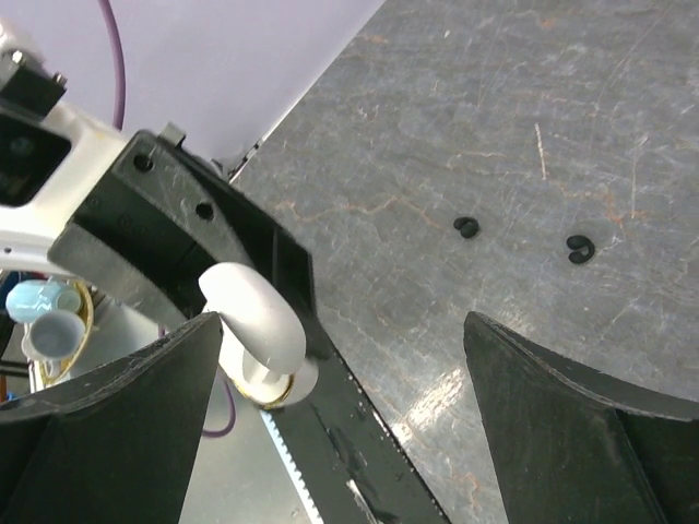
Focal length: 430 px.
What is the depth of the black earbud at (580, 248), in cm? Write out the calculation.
Physical size ≈ 2.5 cm
Edge pixels: (579, 235), (583, 262)
Apparent size = √((583 - 579)² + (262 - 235)²) = 27 px
Distance from the camera = focal length · physical size / apparent size = 430 · 2.5 / 27 = 39.8 cm
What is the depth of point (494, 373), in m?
0.119
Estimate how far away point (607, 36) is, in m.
0.444
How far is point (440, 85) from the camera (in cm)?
54.1
